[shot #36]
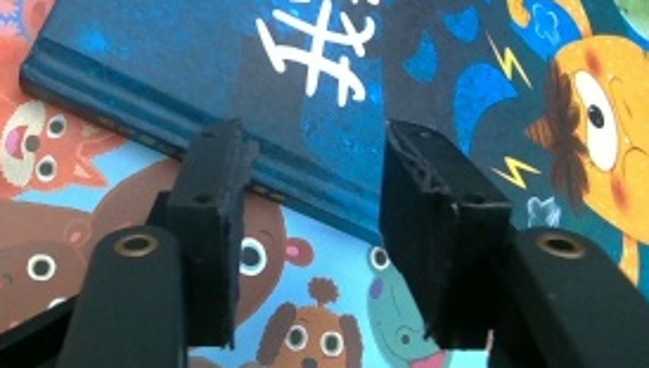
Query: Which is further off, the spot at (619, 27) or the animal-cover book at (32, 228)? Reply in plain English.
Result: In terms of distance to the camera, between the spot at (619, 27) and the animal-cover book at (32, 228) the larger belongs to the spot at (619, 27).
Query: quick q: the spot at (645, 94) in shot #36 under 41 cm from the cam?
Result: yes
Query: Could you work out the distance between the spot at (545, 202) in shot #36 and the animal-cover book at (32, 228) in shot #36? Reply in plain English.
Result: The segment joining the spot at (545, 202) in shot #36 and the animal-cover book at (32, 228) in shot #36 has a length of 14.5 cm.
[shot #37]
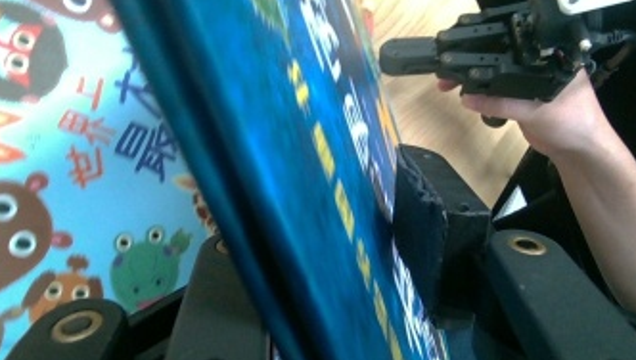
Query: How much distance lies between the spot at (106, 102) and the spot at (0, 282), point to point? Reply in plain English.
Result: Straight-line distance, the spot at (106, 102) to the spot at (0, 282): 8.5 cm.
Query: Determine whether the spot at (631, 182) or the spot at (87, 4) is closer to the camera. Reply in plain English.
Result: Measured from the camera, the closer of the spot at (631, 182) and the spot at (87, 4) is the spot at (87, 4).
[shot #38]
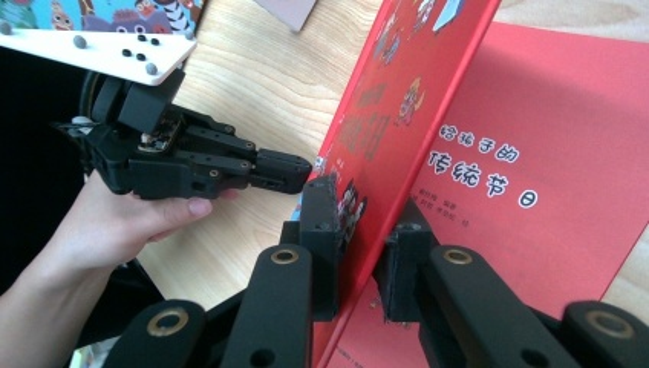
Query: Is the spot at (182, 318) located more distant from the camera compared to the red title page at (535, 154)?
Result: no
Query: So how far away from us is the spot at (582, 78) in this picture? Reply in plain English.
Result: The scene depth at the spot at (582, 78) is 16.9 cm.
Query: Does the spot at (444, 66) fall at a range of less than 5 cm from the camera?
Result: no
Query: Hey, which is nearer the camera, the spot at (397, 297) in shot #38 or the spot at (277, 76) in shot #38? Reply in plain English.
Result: Of the two, the spot at (397, 297) in shot #38 and the spot at (277, 76) in shot #38, the one nearest the camera is the spot at (397, 297) in shot #38.
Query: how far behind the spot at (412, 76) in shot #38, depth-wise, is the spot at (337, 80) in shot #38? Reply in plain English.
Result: From the camera, the spot at (337, 80) in shot #38 is more distant than the spot at (412, 76) in shot #38 by 15.7 cm.
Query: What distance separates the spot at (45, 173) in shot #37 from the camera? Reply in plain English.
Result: The distance from the camera to the spot at (45, 173) in shot #37 is 17.0 cm.
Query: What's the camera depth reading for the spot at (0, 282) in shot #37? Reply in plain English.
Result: The range from the camera to the spot at (0, 282) in shot #37 is 15.6 cm.
